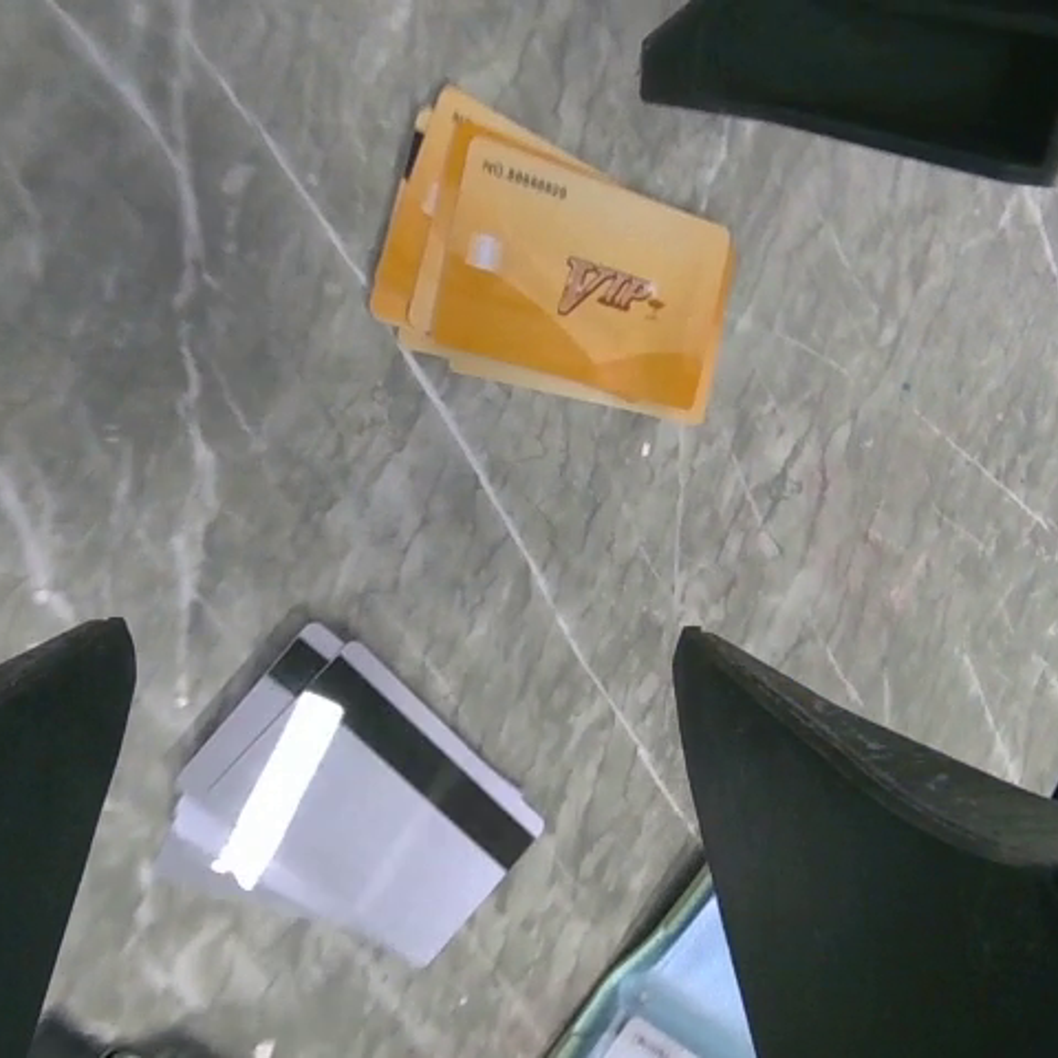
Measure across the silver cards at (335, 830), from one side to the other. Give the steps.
True size ≈ 6.7 cm
Edge pixels: (271, 907), (432, 717)
Size in the image = √((432 - 271)² + (907 - 717)²) = 249 px
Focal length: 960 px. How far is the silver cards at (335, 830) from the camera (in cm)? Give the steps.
Depth = focal length · true size / size in the image = 960 · 6.7 / 249 = 25.8 cm
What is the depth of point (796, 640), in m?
0.317
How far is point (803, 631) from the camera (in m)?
0.317
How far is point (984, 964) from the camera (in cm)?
6.5
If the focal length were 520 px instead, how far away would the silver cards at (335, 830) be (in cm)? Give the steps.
Depth = focal length · true size / size in the image = 520 · 6.7 / 249 = 14.0 cm
